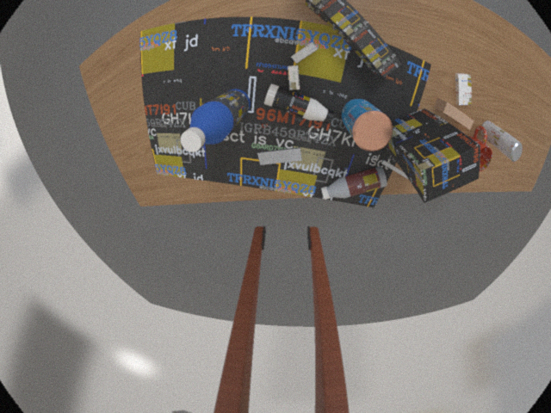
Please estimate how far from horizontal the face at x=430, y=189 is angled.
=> ~0°
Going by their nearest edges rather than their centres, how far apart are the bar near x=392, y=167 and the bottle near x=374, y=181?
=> ~0.008 m
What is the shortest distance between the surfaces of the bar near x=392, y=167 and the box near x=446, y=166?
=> ~0.026 m
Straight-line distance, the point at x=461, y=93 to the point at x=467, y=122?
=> ~0.070 m
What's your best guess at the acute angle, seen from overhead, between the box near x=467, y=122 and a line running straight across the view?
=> ~9°
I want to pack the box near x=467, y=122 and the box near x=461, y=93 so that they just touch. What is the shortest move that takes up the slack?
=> ~0.013 m
